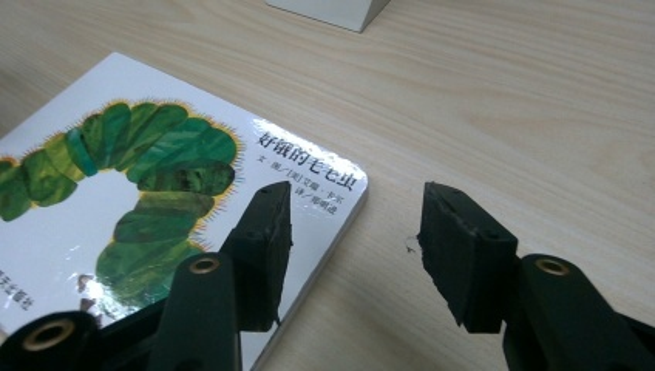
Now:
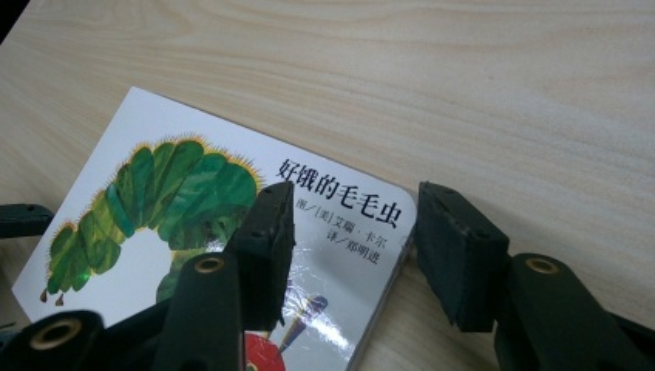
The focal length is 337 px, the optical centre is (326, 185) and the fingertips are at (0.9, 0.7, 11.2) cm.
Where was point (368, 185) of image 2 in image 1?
[334, 159]
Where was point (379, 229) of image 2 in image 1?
[338, 190]
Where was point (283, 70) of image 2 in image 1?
[277, 69]
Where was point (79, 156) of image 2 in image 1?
[35, 99]
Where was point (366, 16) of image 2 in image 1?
[354, 49]
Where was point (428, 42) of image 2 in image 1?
[398, 76]
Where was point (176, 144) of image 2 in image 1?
[159, 105]
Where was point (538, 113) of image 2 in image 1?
[466, 135]
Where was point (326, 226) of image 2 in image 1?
[295, 184]
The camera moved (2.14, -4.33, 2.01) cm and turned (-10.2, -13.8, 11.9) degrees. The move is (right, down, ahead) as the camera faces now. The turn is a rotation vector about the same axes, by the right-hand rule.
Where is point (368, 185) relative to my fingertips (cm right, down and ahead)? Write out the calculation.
Same point in image 1: (334, 159)
Lens distortion: small
Without the rotation = (334, 159) rotated by (10.2, 13.8, -11.9) degrees = (406, 85)
Shift in y = 85 - 185 = -100 px
Pixels from centre = 85 - 185 = -100 px
Depth = (focal length * move down - pixels from centre * move ahead) / shift = (337 * (-4.33) - (-100) * 2.01) / (-100) = (-1459.21 - (-201)) / (-100) = -1258.21 / (-100) = 12.6 cm
Right of the camera = (x - centre x) * depth / focal length = (368 - 326) * 12.6 / 337 = 1.6 cm
Down from the camera = (y - centre y) * depth / focal length = (185 - 185) * 12.6 / 337 = 0.0 cm
Offset = (right, down, depth) - fingertips = (1.6, 0.0, 12.6) - (0.9, 0.7, 11.2) = (0.7, -0.7, 1.4) cm
Between the fingers? maybe
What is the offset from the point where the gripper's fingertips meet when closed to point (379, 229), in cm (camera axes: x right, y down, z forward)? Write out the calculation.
Same point in image 1: (338, 190)
Lens distortion: small
Without the rotation = (338, 190) rotated by (10.2, 13.8, -11.9) degrees = (416, 117)
Shift in y = 117 - 229 = -112 px
Pixels from centre = 117 - 185 = -68 px
Depth = (focal length * move down - pixels from centre * move ahead) / shift = (337 * (-4.33) - (-68) * 2.01) / (-112) = (-1459.21 - (-136.68)) / (-112) = -1322.53 / (-112) = 11.8 cm
Right of the camera = (x - centre x) * depth / focal length = (379 - 326) * 11.8 / 337 = 1.9 cm
Down from the camera = (y - centre y) * depth / focal length = (229 - 185) * 11.8 / 337 = 1.5 cm
Offset = (right, down, depth) - fingertips = (1.9, 1.5, 11.8) - (0.9, 0.7, 11.2) = (1.0, 0.8, 0.6) cm
Between the fingers? maybe
